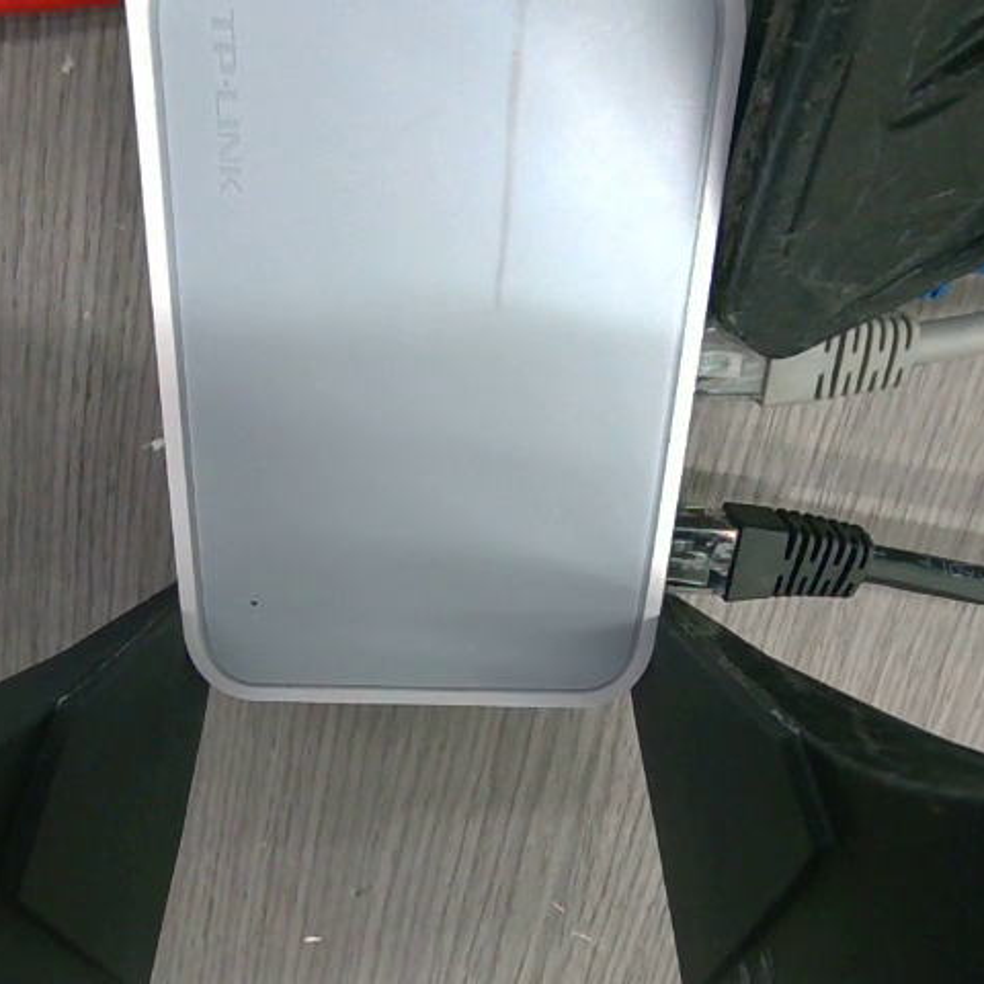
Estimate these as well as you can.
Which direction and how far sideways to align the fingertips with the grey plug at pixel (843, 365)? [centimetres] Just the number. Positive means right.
6.4
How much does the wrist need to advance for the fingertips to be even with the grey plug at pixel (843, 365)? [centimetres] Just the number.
1.6
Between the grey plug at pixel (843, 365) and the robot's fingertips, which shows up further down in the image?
the robot's fingertips
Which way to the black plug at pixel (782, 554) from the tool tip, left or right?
right
